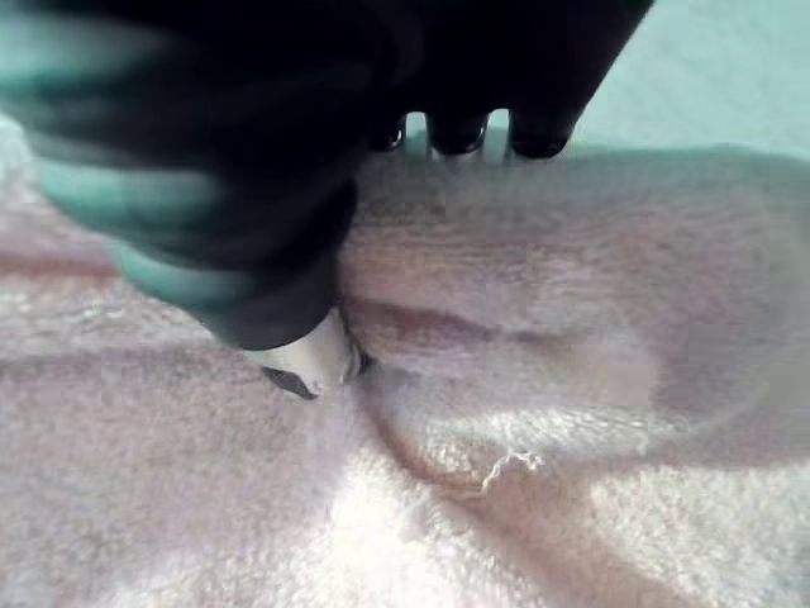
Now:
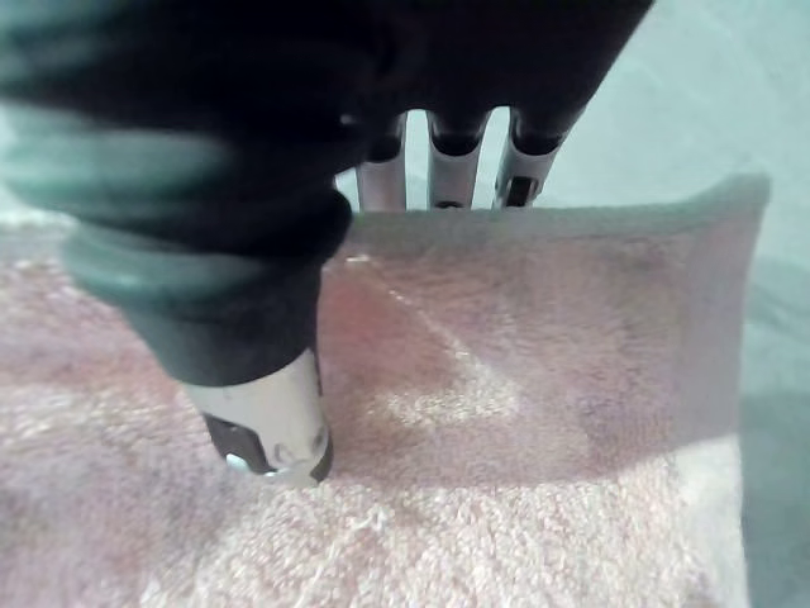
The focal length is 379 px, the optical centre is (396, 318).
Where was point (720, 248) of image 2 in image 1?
out of view
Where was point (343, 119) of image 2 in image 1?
on the gripper
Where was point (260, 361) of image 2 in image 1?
on the gripper
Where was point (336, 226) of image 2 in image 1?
on the gripper
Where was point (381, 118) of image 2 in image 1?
on the gripper
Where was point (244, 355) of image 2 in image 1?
on the gripper
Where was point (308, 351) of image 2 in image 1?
on the gripper
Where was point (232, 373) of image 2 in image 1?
on the gripper
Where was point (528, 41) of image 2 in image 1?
on the gripper
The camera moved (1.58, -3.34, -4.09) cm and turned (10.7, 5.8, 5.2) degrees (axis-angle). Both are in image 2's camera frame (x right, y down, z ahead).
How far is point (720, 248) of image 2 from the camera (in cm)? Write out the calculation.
Match in image 1: out of view, so can't triangulate
Estimated depth ≈ 15.4 cm
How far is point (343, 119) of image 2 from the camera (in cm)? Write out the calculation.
Match in image 1: it moves with the camera, so can't triangulate
Estimated depth ≈ 5.2 cm
